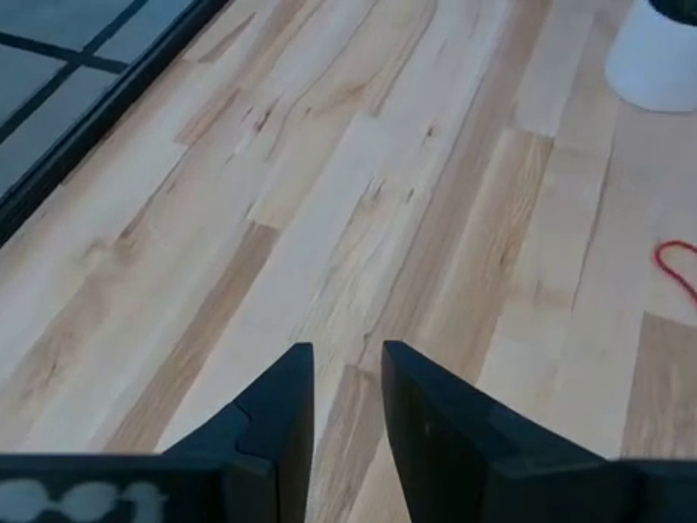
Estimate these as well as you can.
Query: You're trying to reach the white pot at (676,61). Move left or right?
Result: right
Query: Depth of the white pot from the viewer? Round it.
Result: about 15 in
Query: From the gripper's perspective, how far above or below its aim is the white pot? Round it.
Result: up 3 in
